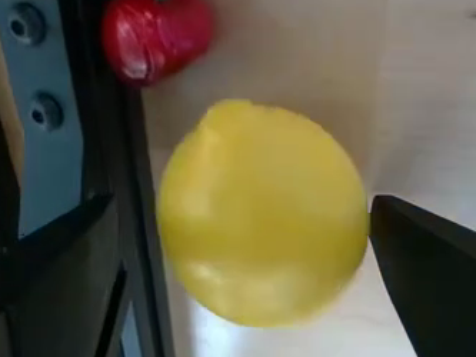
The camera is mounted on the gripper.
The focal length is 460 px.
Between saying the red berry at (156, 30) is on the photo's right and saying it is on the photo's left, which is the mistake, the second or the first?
the first
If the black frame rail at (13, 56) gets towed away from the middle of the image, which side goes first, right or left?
left
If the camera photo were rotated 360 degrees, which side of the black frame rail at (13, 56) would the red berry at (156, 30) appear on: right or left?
right
